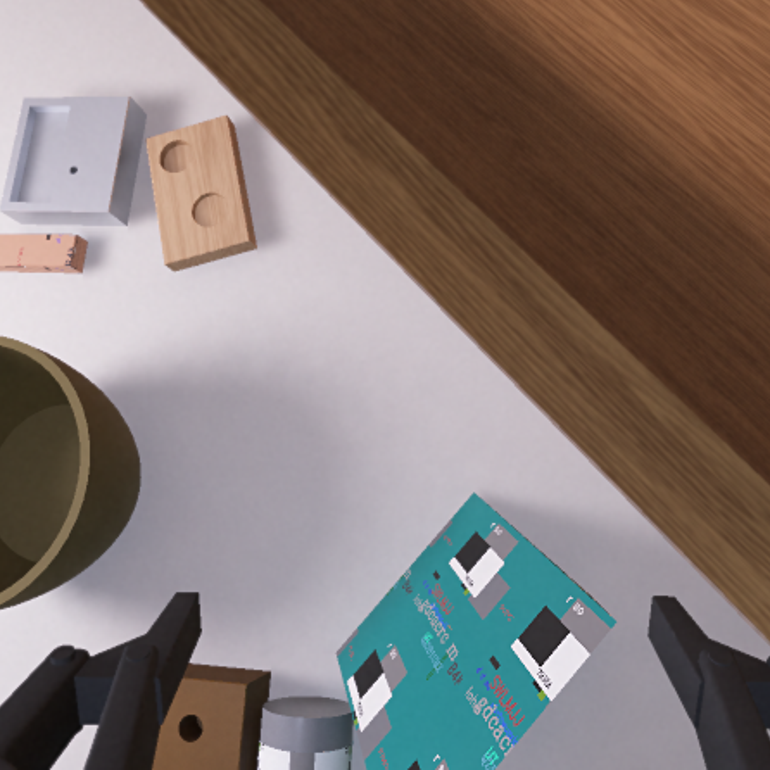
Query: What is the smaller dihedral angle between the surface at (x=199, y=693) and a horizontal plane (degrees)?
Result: ~0 degrees
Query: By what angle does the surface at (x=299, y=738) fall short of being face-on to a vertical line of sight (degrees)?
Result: ~6 degrees
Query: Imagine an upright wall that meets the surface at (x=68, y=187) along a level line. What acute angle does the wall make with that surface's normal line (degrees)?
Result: ~0 degrees
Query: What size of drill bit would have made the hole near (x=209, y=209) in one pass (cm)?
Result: ~2.3 centimetres
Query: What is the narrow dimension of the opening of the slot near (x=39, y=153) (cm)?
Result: ~2.9 centimetres
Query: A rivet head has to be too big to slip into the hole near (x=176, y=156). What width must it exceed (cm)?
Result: ~2.3 centimetres
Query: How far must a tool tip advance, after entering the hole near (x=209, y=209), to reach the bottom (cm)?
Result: ~0.4 centimetres
